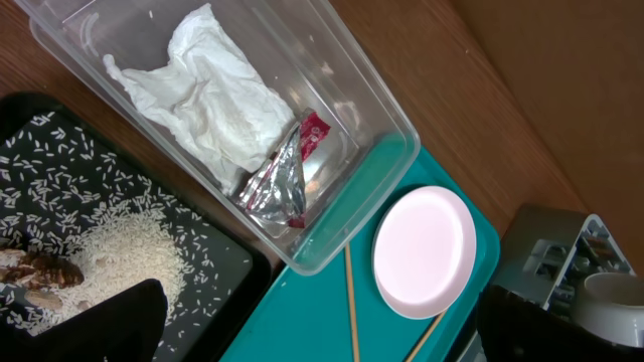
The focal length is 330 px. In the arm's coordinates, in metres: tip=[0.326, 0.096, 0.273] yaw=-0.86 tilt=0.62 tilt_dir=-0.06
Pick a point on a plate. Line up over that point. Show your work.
Plate: pixel (426, 234)
Spot straight below the gripper: (204, 205)
Error right in the image ≈ 0.303 m
Error up in the image ≈ -0.053 m
Image right, in the arm's axes = (cos(yaw), sin(yaw)) = (cos(-0.86), sin(-0.86)) = (0.652, -0.758)
Image up, in the arm's axes = (-sin(yaw), cos(yaw)) = (0.758, 0.652)
Move = error right × image right + error up × image up = 0.303 × (0.652, -0.758) + (-0.053) × (0.758, 0.652) = (0.157, -0.264) m
New position = tip + move = (0.326, 0.096) + (0.157, -0.264) = (0.483, -0.168) m
Distance to move = √(0.157² + (-0.264)²) = 0.307 m
Lined up already (within 0.02 m)? 0.307 ≥ 0.02, so no
